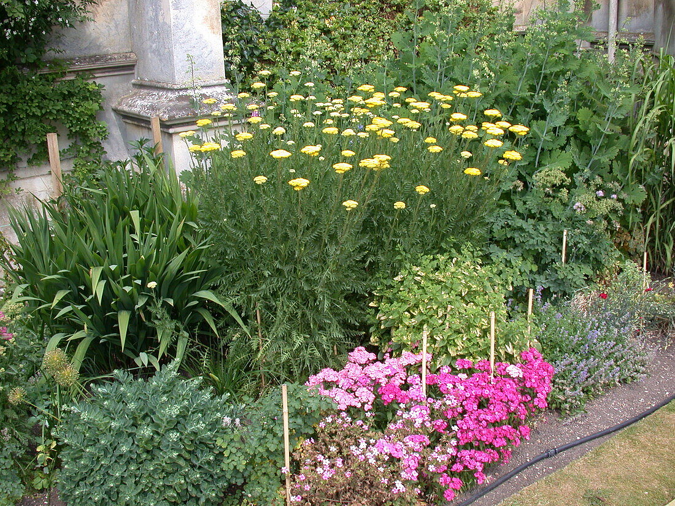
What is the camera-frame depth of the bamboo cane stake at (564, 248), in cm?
464.1
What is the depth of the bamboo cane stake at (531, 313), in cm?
406.2
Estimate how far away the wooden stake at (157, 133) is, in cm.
513.7
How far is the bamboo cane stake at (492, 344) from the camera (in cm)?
350.6
